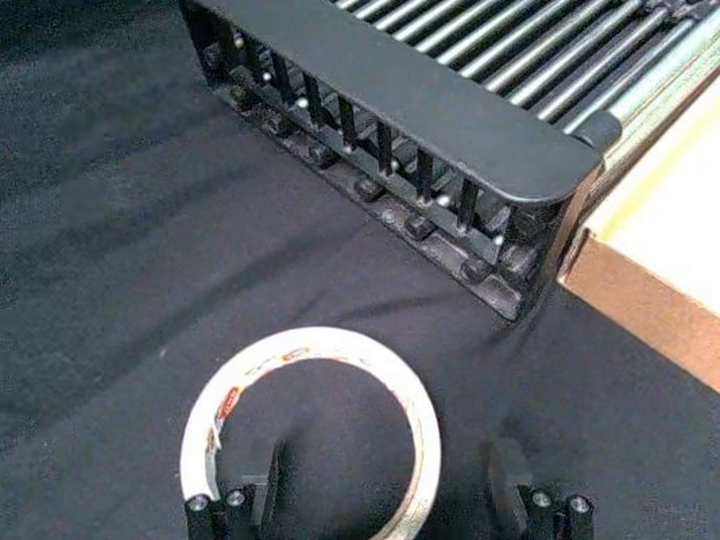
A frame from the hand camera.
Input: Would the surface at <693, 126> be farther from the viewpoint than the surface at <518, 96>?
Output: Nope.
Input: How much deeper does the surface at <564, 95> sit in the image than the surface at <465, 290>?
Output: 0.044 metres.
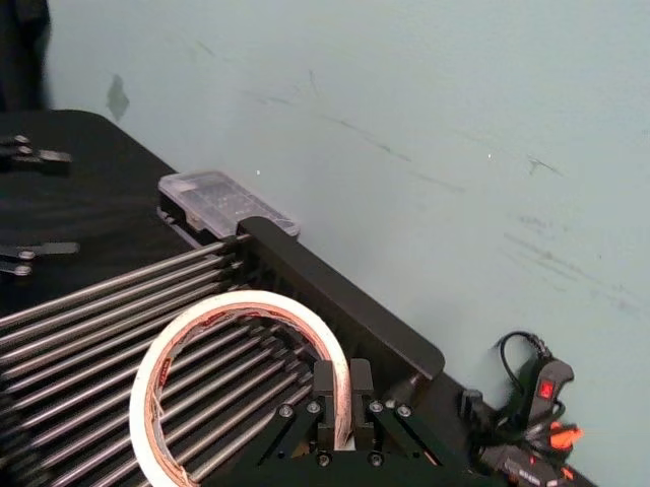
Input: Would the surface at <543, 218> be farther from the viewpoint than the surface at <379, 108>?
Output: Nope.
Input: How much deeper does the surface at <108, 136> sit in the image than the white tape near <234, 300>?
Output: 0.470 metres.
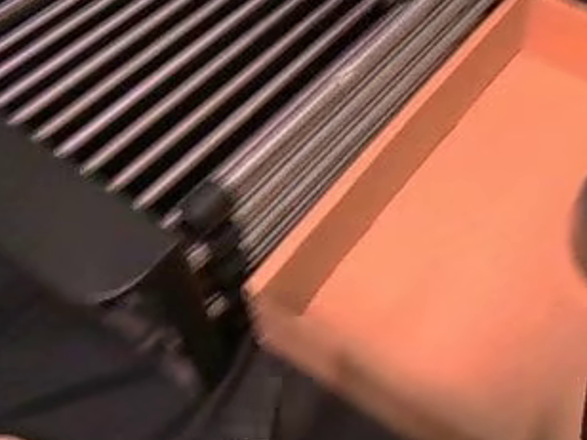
Input: Would the surface at <176, 380> be farther from the viewpoint than the surface at <544, 75>?
Output: Nope.
Input: How much deeper does the surface at <332, 42> sit in the image than the surface at <225, 305>?
Output: 0.104 metres.
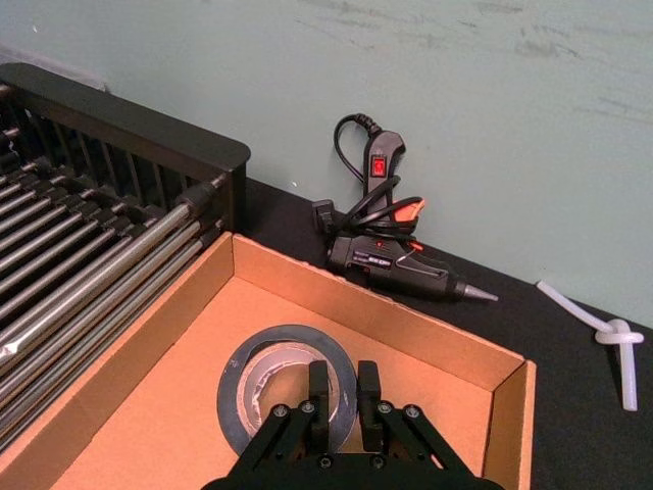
Input: Would the surface at <146, 98> be farther from the viewpoint than the glue gun near <393, 260>?
Output: Yep.
Input: How much deeper does the surface at <303, 194> sit in the image than the surface at <586, 400>?
Output: 0.113 metres.
